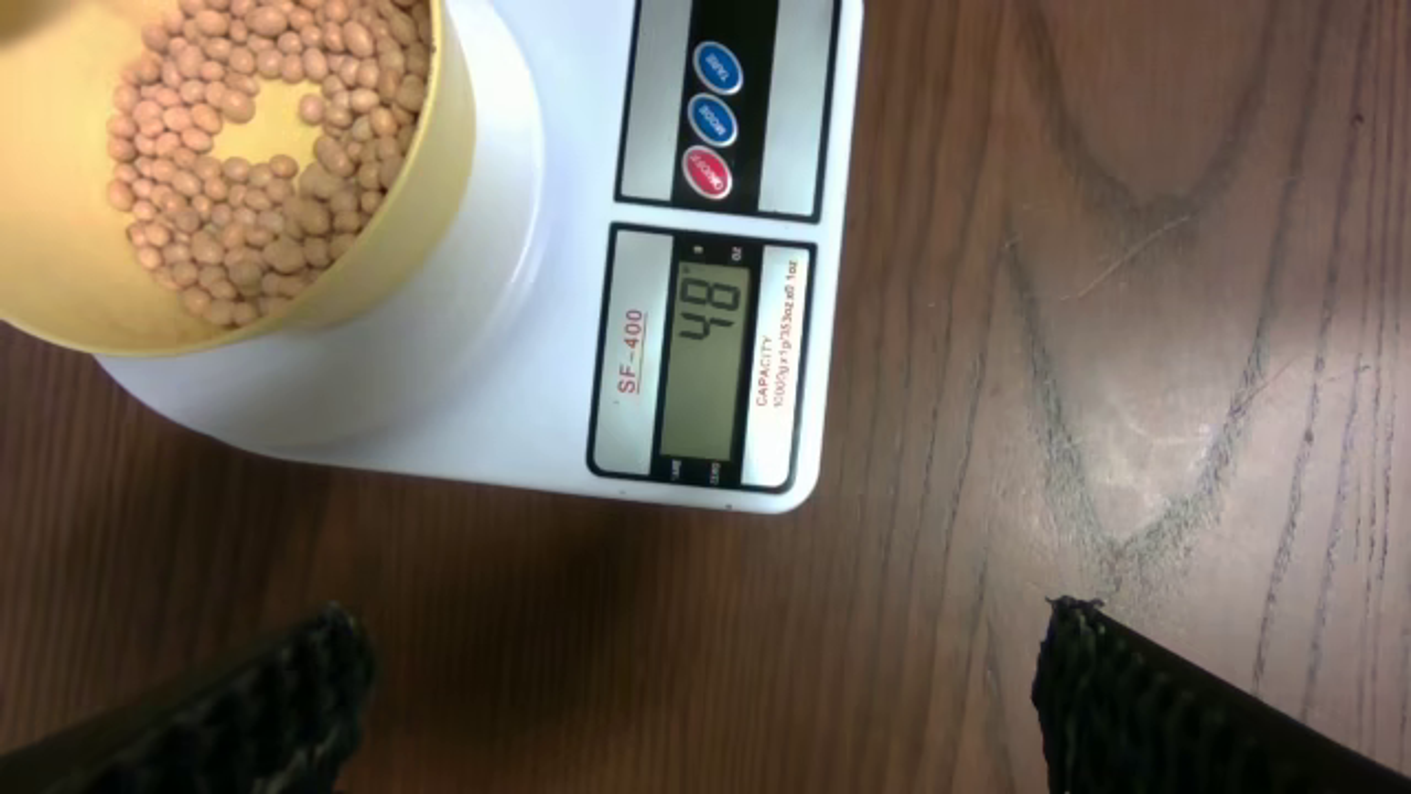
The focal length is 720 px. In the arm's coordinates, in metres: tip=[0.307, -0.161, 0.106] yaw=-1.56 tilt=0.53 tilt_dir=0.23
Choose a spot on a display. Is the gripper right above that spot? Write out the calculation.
Display: at (713, 285)
Going straight down, the gripper lands at: (756, 538)
Offset right in the image ≈ -0.010 m
Offset up in the image ≈ 0.071 m
Image right, in the arm's axes = (cos(yaw), sin(yaw)) = (cos(-1.56), sin(-1.56)) = (0.011, -1.000)
Image up, in the arm's axes = (-sin(yaw), cos(yaw)) = (1.000, 0.011)
Move = offset right · image right + offset up · image up = -0.010 · (0.011, -1.000) + 0.071 · (1.000, 0.011) = (0.071, 0.011) m
New position = tip + move = (0.307, -0.161) + (0.071, 0.011) = (0.378, -0.150) m
Length of the move = √(0.071² + 0.011²) = 0.072 m
Lined up (within 0.02 m)? 0.072 ≥ 0.02, so no
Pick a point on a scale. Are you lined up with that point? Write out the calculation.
Scale: at (589, 362)
Going straight down, the gripper lands at: (756, 538)
Offset right in the image ≈ -0.043 m
Offset up in the image ≈ 0.049 m
Image right, in the arm's axes = (cos(yaw), sin(yaw)) = (cos(-1.56), sin(-1.56)) = (0.011, -1.000)
Image up, in the arm's axes = (-sin(yaw), cos(yaw)) = (1.000, 0.011)
Move = offset right · image right + offset up · image up = -0.043 · (0.011, -1.000) + 0.049 · (1.000, 0.011) = (0.049, 0.044) m
New position = tip + move = (0.307, -0.161) + (0.049, 0.044) = (0.356, -0.117) m
Length of the move = √(0.049² + 0.044²) = 0.066 m
Lined up (within 0.02 m)? 0.066 ≥ 0.02, so no
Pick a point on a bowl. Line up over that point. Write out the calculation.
Bowl: at (80, 296)
Going straight down, the gripper lands at: (756, 538)
Offset right in the image ≈ -0.149 m
Offset up in the image ≈ 0.060 m
Image right, in the arm's axes = (cos(yaw), sin(yaw)) = (cos(-1.56), sin(-1.56)) = (0.011, -1.000)
Image up, in the arm's axes = (-sin(yaw), cos(yaw)) = (1.000, 0.011)
Move = offset right · image right + offset up · image up = -0.149 · (0.011, -1.000) + 0.060 · (1.000, 0.011) = (0.058, 0.150) m
New position = tip + move = (0.307, -0.161) + (0.058, 0.150) = (0.365, -0.011) m
Length of the move = √(0.058² + 0.150²) = 0.161 m
Lined up before the move (within 0.02 m)? 0.161 ≥ 0.02, so no
